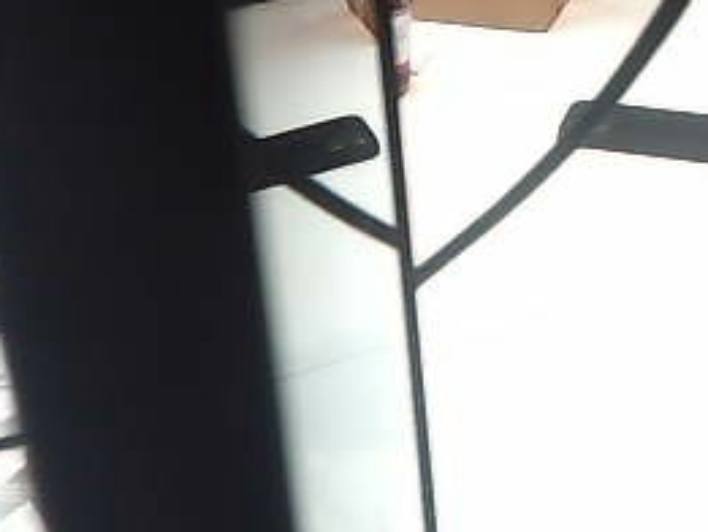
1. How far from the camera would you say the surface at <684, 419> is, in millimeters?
~648 millimeters
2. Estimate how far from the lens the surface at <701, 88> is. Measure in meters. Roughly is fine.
~1.07 meters
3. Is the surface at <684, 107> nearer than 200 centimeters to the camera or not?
yep
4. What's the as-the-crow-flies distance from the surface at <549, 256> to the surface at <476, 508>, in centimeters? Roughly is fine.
~26 centimeters
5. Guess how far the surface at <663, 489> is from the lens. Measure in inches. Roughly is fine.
~24 inches
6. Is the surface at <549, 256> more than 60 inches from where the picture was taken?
nope
